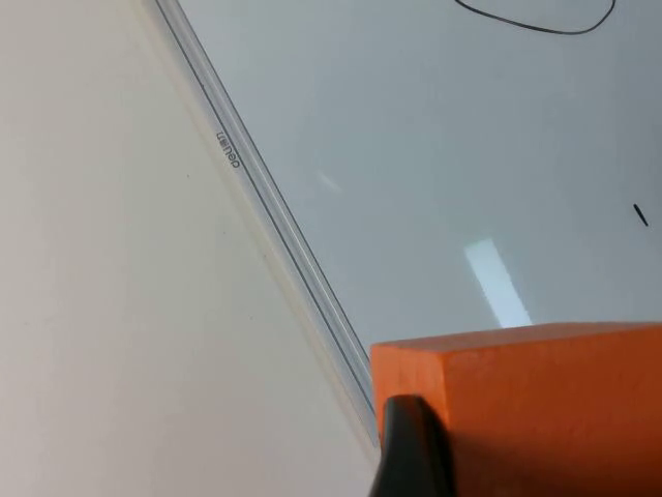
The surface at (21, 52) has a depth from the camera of 36 cm.
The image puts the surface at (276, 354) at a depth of 33 cm.
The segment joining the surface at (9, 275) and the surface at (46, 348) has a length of 4 cm.
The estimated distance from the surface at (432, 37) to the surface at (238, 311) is 20 cm.
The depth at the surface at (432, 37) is 37 cm.
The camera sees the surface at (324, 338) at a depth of 33 cm.
